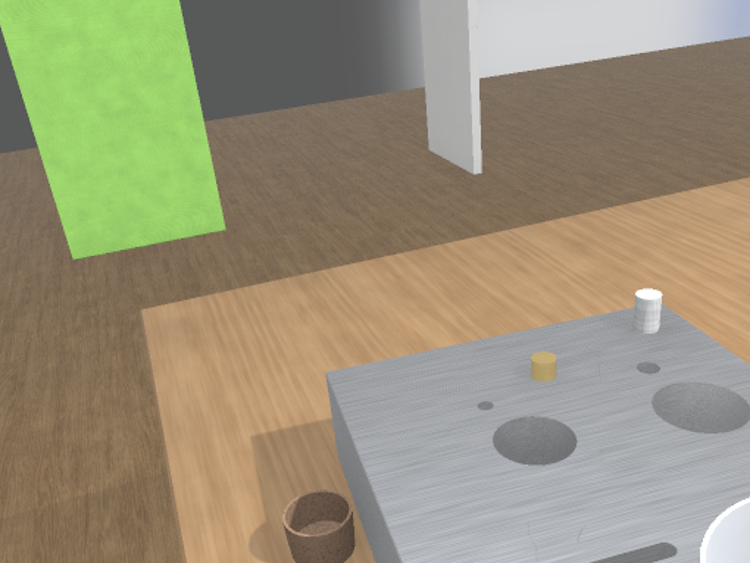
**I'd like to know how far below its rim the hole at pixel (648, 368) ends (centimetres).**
0.5

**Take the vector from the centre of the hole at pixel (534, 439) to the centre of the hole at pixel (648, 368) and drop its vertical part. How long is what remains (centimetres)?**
8.0

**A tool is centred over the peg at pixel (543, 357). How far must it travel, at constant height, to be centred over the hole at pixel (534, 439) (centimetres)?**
5.3

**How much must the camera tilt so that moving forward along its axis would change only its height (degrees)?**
66

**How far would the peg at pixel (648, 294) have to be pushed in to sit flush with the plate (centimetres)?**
1.9

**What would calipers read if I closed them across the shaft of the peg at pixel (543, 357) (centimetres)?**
1.2

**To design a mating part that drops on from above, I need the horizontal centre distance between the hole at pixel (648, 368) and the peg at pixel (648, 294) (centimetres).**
4.1

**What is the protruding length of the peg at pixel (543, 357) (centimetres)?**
1.0

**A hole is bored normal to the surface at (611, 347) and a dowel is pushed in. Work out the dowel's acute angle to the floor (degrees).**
90

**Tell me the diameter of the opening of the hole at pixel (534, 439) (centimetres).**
3.5

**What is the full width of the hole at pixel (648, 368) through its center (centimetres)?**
1.1

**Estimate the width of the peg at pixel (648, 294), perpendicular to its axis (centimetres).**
1.3

